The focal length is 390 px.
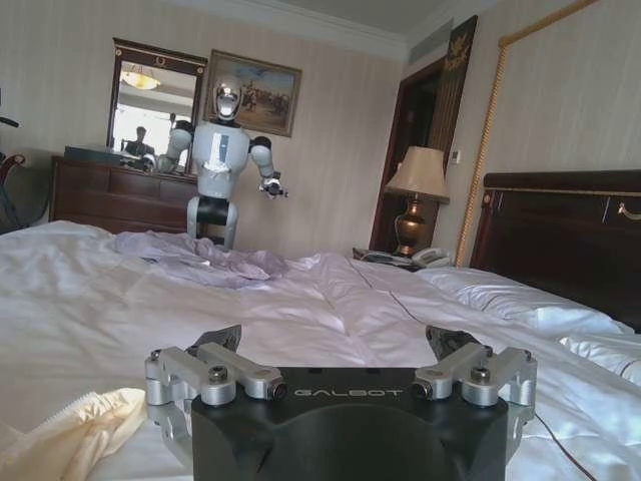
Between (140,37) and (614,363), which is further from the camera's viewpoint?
(140,37)

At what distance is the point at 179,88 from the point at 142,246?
250.0 centimetres

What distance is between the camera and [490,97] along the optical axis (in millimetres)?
2321

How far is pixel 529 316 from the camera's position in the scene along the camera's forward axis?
1288 millimetres

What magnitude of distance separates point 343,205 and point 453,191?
1.404 meters

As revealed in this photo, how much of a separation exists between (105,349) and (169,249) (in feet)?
2.234

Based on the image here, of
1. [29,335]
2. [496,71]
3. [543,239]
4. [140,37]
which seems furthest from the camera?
[140,37]

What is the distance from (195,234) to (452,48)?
7.304 ft

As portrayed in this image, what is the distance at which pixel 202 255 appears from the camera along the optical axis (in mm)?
1409

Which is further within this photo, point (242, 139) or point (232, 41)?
point (232, 41)

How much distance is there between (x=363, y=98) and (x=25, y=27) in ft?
9.307

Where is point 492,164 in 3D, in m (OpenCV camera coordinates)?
(1.009, -0.449, 2.244)

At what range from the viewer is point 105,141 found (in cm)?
331.4

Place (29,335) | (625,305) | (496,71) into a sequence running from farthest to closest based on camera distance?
(496,71) → (625,305) → (29,335)

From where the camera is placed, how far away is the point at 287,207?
12.313 feet

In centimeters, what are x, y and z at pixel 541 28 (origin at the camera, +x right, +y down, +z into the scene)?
(115.7, -110.4, 200.1)

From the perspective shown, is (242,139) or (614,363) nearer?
(614,363)

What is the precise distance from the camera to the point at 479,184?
91.87 inches

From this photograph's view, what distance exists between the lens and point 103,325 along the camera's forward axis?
0.746 meters

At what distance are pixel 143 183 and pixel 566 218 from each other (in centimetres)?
277.7

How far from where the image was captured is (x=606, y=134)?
1556 mm

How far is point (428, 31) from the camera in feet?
10.811

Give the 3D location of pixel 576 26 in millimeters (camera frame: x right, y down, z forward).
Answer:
(1189, -991, 1782)
